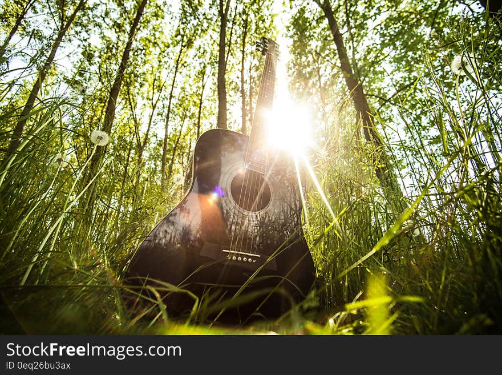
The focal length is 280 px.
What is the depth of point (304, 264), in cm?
87.0
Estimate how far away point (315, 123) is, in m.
1.14
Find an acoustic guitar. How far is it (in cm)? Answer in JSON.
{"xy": [234, 225], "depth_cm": 87.6}
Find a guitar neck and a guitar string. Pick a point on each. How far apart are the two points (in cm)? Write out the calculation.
Guitar neck: at (262, 115), depth: about 114.3 cm
Guitar string: at (247, 181), depth: about 97.9 cm
Difference in the image plane: about 28.4 cm
Depth difference = 114.3 - 97.9 = 16.4 cm
Total distance = sqrt(difference in the image plane^2 + depth difference^2) = sqrt(28.4^2 + 16.4^2) = 32.8 cm
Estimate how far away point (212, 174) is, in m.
0.95
